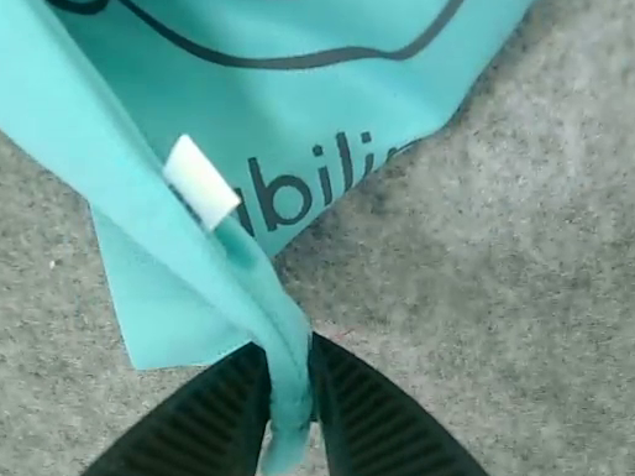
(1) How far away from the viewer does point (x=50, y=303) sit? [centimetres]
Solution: 18.0 centimetres.
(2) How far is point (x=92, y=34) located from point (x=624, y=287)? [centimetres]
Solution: 16.6 centimetres.
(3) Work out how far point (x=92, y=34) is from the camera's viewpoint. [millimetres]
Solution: 142 millimetres.
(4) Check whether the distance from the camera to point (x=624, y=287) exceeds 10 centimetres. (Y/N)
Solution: Y.
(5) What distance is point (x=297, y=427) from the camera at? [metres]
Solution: 0.131 metres.
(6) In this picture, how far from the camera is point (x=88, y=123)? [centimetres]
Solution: 10.5 centimetres.
